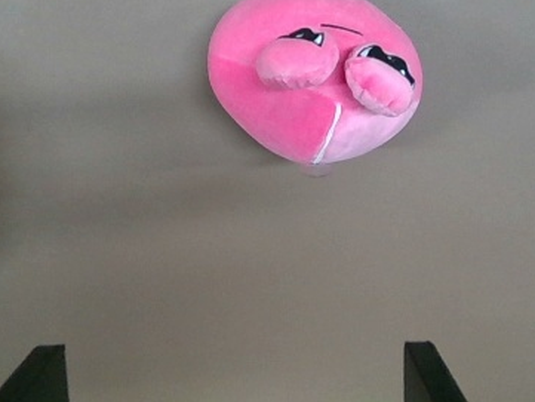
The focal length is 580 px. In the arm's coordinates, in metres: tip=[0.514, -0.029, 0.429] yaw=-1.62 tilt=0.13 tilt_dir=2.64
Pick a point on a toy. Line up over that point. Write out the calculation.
Toy: pixel (314, 71)
Where the gripper would land: (277, 130)
Offset right in the picture ≈ 0.028 m
Offset up in the picture ≈ 0.054 m
Picture right, in the arm's axes = (cos(yaw), sin(yaw)) = (cos(-1.62), sin(-1.62)) = (-0.049, -0.999)
Picture up, in the arm's axes = (-sin(yaw), cos(yaw)) = (0.999, -0.049)
Move = offset right × picture right + offset up × picture up = 0.028 × (-0.049, -0.999) + 0.054 × (0.999, -0.049) = (0.053, -0.031) m
Goal = tip + move = (0.514, -0.029) + (0.053, -0.031) = (0.567, -0.060) m
Distance to move = √(0.053² + (-0.031)²) = 0.061 m
Lined up to begin with (within 0.02 m)? 0.061 ≥ 0.02, so no
